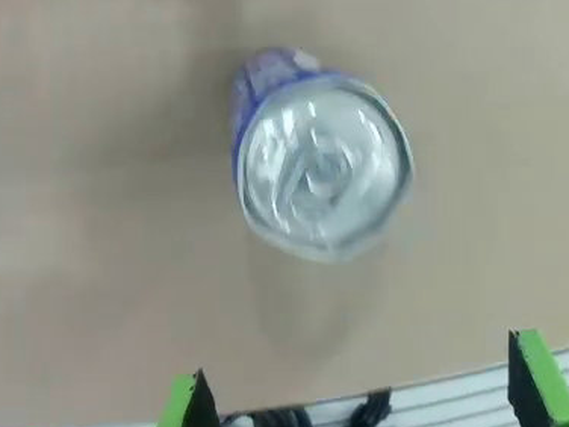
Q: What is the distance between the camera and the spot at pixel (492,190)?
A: Around 310 mm.
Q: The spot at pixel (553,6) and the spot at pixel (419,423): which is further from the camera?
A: Probably the spot at pixel (419,423).
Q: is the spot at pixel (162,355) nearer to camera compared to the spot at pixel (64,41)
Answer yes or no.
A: no
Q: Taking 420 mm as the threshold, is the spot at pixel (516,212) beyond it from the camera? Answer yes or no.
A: no
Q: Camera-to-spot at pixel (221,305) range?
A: 315 mm or so.
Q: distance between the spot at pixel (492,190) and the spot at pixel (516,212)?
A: 24 mm
